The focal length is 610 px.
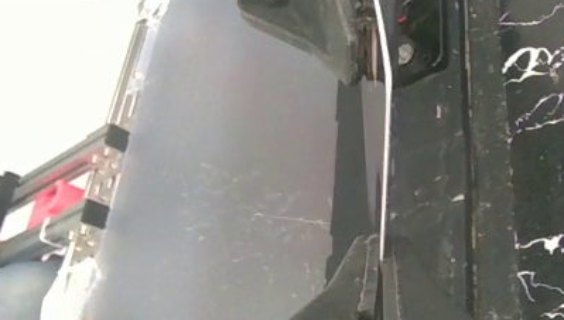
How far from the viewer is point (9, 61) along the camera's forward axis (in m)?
1.541

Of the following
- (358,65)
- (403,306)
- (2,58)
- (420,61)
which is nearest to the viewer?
(403,306)

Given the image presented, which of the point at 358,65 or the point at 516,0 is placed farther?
the point at 516,0

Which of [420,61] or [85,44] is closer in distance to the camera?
[420,61]

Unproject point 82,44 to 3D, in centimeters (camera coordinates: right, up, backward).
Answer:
(-34.8, 20.6, -117.6)

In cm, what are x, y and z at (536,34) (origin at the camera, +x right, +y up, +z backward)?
(17.6, 8.7, -40.2)

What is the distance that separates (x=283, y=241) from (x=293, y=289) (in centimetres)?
4.8

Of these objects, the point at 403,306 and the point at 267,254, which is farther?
the point at 267,254

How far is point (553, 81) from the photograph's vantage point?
37.5 cm

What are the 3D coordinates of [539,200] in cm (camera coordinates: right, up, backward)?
(15.4, -2.4, -34.7)

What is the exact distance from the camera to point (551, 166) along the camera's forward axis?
350mm

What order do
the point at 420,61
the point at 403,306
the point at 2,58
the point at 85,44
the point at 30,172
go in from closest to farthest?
the point at 403,306
the point at 420,61
the point at 30,172
the point at 85,44
the point at 2,58

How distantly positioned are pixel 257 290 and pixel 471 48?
0.257 meters

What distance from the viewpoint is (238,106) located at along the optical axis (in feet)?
2.189

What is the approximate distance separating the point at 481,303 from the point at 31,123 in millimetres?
1013

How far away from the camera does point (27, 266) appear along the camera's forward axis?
885 mm

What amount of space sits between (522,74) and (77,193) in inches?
24.26

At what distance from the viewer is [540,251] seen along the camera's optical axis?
333 millimetres

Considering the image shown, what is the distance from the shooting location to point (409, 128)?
46.0 centimetres

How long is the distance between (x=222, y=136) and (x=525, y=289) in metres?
0.398

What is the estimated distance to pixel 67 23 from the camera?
1.307 m

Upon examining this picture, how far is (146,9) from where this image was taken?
962mm

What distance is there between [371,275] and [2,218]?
97.3cm
